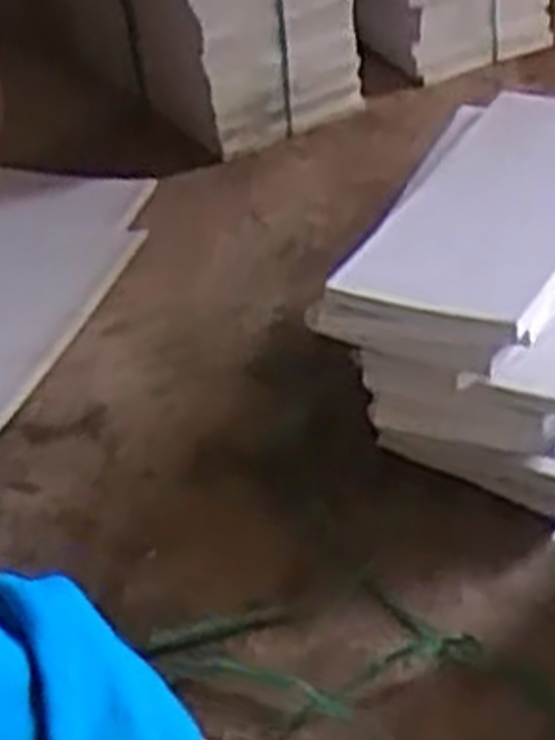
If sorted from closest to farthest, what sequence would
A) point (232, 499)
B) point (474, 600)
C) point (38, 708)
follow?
1. point (38, 708)
2. point (474, 600)
3. point (232, 499)

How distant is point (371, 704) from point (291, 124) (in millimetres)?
669

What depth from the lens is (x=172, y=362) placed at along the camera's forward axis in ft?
3.476

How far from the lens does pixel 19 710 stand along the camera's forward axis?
289mm

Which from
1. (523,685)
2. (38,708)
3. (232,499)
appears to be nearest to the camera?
(38,708)

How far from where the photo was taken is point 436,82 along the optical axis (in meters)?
1.371

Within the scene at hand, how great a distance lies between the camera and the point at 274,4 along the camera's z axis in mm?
1199

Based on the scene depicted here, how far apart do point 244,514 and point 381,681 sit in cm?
17.1

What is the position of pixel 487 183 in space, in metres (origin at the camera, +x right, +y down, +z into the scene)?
(0.160, -0.142, 1.080)

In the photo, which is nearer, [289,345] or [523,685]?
[523,685]

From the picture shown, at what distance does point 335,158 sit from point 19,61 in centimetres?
50.6

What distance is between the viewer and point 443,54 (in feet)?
4.478

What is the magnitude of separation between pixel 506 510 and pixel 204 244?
0.433 metres

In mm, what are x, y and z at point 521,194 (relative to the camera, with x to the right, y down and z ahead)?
(185, -132, 1070)

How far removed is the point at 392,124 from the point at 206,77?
0.183 meters

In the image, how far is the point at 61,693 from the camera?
29.8 cm

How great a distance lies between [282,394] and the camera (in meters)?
1.029

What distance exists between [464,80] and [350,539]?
0.625m

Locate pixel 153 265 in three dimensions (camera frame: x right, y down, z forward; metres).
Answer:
(-0.106, -0.090, 1.221)

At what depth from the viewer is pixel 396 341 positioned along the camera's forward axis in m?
0.849

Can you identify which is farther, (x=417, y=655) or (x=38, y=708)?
(x=417, y=655)

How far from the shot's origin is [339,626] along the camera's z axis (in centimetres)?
81.8

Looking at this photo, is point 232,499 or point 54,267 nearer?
point 232,499
